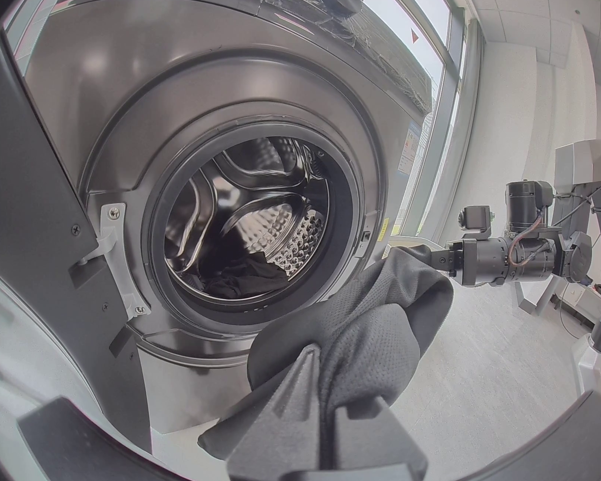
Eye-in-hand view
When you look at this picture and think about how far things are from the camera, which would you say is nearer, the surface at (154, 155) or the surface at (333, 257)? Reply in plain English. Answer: Going with the surface at (154, 155).
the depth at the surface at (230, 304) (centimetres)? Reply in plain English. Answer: Around 33 cm.
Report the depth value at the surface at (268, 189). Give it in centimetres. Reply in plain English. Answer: It's 53 cm away.
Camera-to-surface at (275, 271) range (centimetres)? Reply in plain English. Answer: 40 cm.
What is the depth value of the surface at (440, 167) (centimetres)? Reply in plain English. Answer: Estimated at 162 cm.
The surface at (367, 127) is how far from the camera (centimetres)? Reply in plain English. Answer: I'd estimate 25 cm.
